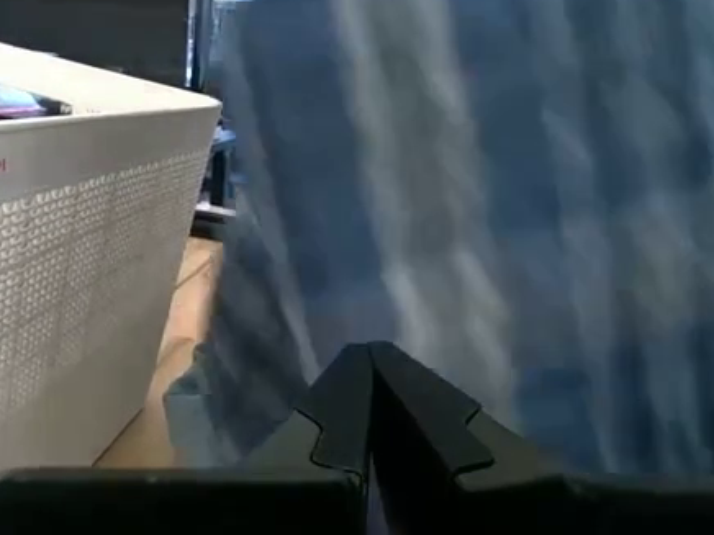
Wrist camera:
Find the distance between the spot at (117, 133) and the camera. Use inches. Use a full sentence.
The camera is separated from the spot at (117, 133) by 8.0 inches.

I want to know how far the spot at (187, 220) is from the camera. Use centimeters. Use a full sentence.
The distance between the lens and the spot at (187, 220) is 32.1 centimeters.

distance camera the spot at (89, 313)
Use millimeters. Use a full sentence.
The spot at (89, 313) lies at roughly 234 millimeters from the camera.

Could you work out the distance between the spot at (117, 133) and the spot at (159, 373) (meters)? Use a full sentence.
Going straight from the spot at (117, 133) to the spot at (159, 373) covers 0.252 meters.

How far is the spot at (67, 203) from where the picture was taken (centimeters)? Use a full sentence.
The range from the camera to the spot at (67, 203) is 18.7 centimeters.

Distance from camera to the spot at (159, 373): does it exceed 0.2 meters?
yes

